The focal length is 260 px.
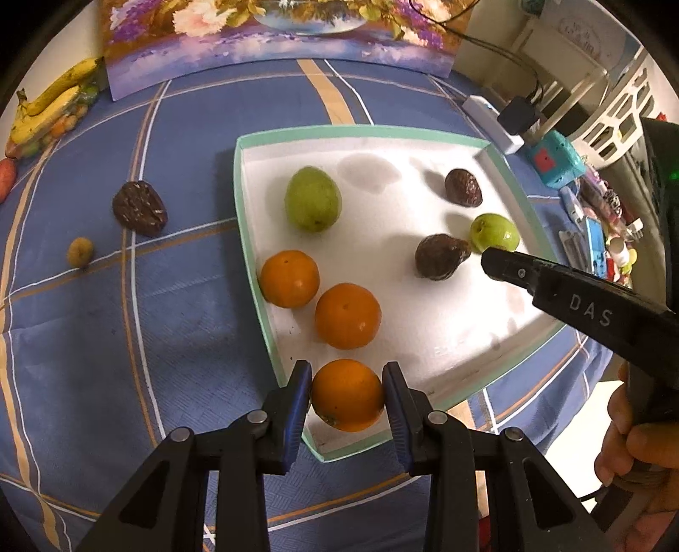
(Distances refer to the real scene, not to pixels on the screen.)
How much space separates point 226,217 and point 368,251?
0.368 ft

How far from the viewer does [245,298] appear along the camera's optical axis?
16.4cm

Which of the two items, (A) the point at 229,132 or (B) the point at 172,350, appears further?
(A) the point at 229,132

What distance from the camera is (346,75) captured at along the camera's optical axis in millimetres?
266

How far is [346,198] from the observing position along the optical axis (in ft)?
0.66

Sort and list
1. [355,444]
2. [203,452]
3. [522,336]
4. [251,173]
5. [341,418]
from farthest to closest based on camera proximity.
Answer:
[522,336], [251,173], [355,444], [341,418], [203,452]

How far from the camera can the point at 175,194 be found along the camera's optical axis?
17.0 centimetres

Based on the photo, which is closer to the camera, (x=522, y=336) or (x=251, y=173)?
(x=251, y=173)

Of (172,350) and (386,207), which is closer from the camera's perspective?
(172,350)

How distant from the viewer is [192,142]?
185 millimetres

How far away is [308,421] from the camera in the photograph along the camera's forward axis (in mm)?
151

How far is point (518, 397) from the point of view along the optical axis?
0.19 metres

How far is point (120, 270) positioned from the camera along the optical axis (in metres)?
0.14

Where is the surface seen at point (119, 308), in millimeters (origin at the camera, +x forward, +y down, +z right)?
(138, 7, -164)

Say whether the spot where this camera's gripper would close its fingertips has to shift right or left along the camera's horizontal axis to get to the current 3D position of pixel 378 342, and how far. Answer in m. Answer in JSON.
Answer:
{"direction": "right", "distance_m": 0.024}

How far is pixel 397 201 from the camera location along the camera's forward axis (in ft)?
0.70

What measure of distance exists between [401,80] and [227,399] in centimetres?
47.3

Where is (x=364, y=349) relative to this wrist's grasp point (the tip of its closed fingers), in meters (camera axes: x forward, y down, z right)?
(0.042, -0.001, 0.014)

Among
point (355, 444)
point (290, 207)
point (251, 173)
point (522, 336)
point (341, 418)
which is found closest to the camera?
point (341, 418)

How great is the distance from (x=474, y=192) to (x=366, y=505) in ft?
0.92

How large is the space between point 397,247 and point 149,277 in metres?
0.19

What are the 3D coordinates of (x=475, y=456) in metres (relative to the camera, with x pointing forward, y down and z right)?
(0.062, 0.049, 0.041)

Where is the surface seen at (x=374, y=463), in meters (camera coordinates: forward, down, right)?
(0.151, 0.112, 0.021)

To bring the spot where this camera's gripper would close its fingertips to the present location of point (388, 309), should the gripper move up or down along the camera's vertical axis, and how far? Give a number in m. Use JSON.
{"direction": "up", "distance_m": 0.027}

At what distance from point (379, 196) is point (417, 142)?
0.304ft

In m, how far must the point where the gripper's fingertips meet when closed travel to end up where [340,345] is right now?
0.02

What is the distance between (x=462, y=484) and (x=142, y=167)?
30.1 cm
